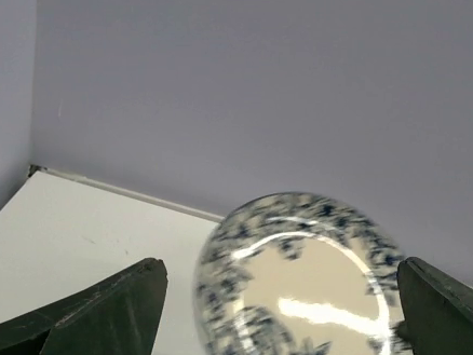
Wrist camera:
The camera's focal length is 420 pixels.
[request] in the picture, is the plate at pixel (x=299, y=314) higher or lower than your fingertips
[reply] lower
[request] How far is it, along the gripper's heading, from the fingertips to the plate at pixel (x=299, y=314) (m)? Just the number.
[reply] 0.084
